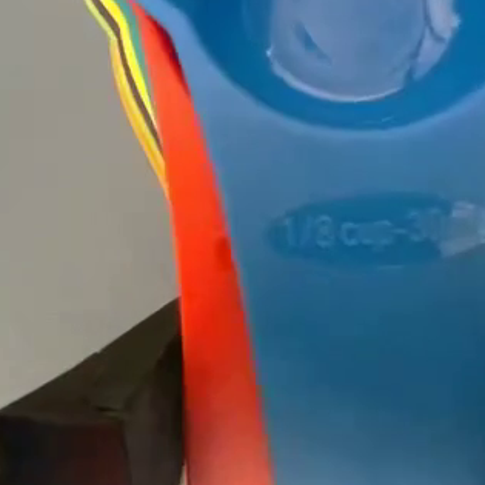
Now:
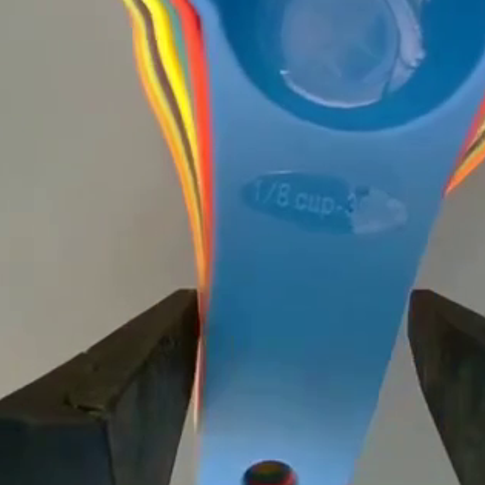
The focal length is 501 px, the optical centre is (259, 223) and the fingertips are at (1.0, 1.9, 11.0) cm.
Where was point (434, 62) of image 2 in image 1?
[475, 28]
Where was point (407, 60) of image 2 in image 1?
[438, 30]
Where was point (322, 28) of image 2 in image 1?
[319, 3]
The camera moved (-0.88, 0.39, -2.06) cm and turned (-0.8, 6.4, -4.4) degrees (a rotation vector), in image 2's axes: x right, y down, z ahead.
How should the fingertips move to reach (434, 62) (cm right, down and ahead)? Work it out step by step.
In image 1: (475, 28)
Lens distortion: small
With the camera's turn undone = (475, 28) rotated by (0.8, -6.4, 4.4) degrees = (426, 43)
Shift in y = 43 − 62 = -19 px
Pixels from centre = 43 − 223 = -180 px
Depth = (focal length × move down − pixels from centre × move ahead) / shift = (501 × 0.39 − (-180) × (-2.06)) / (-19) = (195.39 − 370.8) / (-19) = -175.41 / (-19) = 9.2 cm
Right of the camera = (x − centre x) × depth / focal length = (434 − 259) × 9.2 / 501 = 3.2 cm
Down from the camera = (y − centre y) × depth / focal length = (62 − 223) × 9.2 / 501 = -3.0 cm
From the fingertips = (right, down, depth) − fingertips = (3.2, -3.0, 9.2) − (1.0, 1.9, 11.0) = (2.2, -4.9, -1.8) cm
Between the fingers? no
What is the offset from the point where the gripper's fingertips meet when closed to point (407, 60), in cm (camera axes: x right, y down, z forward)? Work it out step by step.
In image 1: (438, 30)
Lens distortion: small
With the camera's turn undone = (438, 30) rotated by (0.8, -6.4, 4.4) degrees = (392, 40)
Shift in y = 40 − 60 = -20 px
Pixels from centre = 40 − 223 = -183 px
Depth = (focal length × move down − pixels from centre × move ahead) / shift = (501 × 0.39 − (-183) × (-2.06)) / (-20) = (195.39 − 376.98) / (-20) = -181.59 / (-20) = 9.1 cm
Right of the camera = (x − centre x) × depth / focal length = (407 − 259) × 9.1 / 501 = 2.7 cm
Down from the camera = (y − centre y) × depth / focal length = (60 − 223) × 9.1 / 501 = -3.0 cm
From the fingertips = (right, down, depth) − fingertips = (2.7, -3.0, 9.1) − (1.0, 1.9, 11.0) = (1.7, -4.9, -1.9) cm
Between the fingers? no
